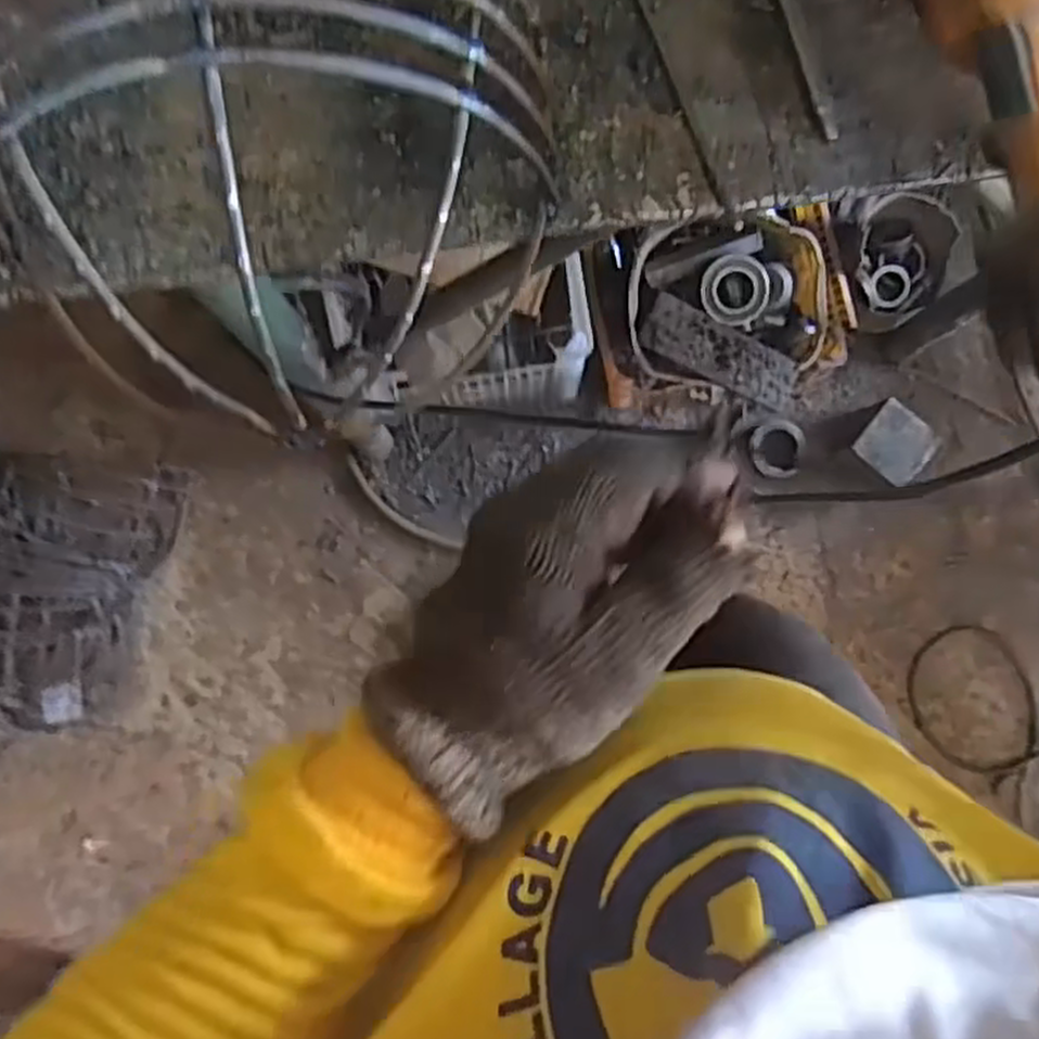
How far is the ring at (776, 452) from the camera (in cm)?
129.7
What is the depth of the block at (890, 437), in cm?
126.1
